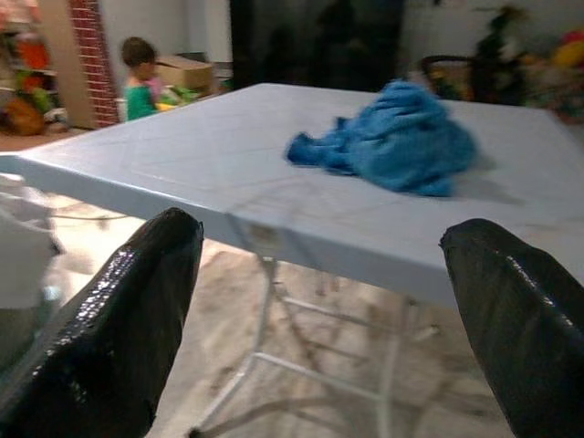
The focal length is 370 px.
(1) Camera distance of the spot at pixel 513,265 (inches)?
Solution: 2.9
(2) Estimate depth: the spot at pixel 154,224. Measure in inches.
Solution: 3.3
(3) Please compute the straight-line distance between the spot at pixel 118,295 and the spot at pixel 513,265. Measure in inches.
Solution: 2.9
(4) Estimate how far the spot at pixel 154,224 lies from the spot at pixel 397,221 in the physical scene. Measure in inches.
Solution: 12.7
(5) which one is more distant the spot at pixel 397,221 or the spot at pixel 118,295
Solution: spot at pixel 397,221
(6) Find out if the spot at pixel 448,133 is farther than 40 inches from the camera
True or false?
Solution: false
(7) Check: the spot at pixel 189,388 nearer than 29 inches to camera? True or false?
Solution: false
